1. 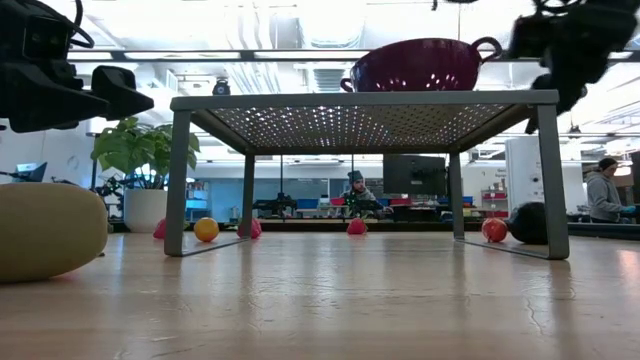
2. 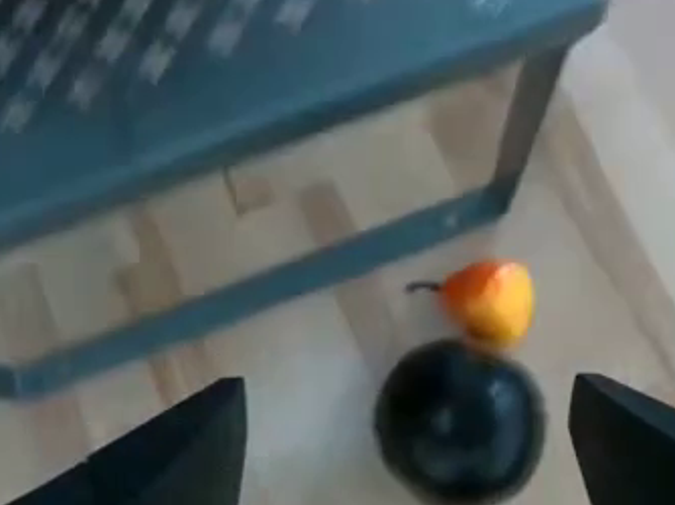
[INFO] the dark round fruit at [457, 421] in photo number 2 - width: 5 cm
